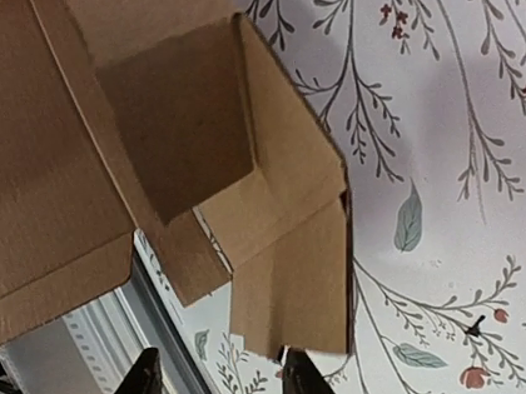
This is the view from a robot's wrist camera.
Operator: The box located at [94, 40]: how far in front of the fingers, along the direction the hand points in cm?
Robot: It's 1.1 centimetres.
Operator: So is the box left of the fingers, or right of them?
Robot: Looks like left.
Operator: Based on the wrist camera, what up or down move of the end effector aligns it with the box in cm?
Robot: 7.3 centimetres up in the wrist view.
